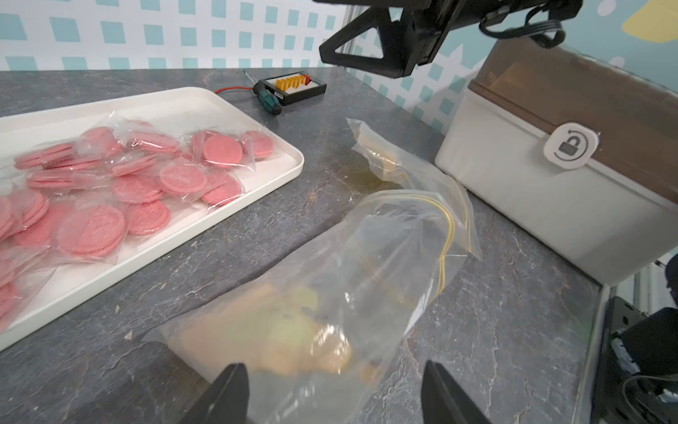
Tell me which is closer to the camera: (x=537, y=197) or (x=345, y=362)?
(x=345, y=362)

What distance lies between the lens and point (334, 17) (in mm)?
766

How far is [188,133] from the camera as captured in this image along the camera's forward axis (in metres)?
0.37

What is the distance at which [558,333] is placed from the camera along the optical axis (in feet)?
1.08

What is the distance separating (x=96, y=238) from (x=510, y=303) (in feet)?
1.35

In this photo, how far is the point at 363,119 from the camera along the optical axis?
603 mm

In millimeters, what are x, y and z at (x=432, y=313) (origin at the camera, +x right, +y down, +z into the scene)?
(95, 97, 298)

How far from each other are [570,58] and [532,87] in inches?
1.80

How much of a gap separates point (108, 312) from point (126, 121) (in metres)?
0.25

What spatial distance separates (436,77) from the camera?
699 mm

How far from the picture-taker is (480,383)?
0.845 ft

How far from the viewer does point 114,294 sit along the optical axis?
0.22 meters

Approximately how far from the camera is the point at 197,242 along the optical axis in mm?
276

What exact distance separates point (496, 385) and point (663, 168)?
0.996ft

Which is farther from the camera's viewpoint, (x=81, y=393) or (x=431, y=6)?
(x=431, y=6)

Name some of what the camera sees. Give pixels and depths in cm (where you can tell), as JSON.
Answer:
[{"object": "white tray", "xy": [47, 121], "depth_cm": 30.9}, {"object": "screwdriver", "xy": [267, 98], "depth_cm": 49.4}, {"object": "clear ziploc bag", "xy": [339, 288]}, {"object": "pink cookies", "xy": [91, 231], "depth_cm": 22.1}, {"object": "brown lid", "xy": [628, 115], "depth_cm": 34.7}]

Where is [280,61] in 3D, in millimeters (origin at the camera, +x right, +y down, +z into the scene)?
(-146, -348, 726)
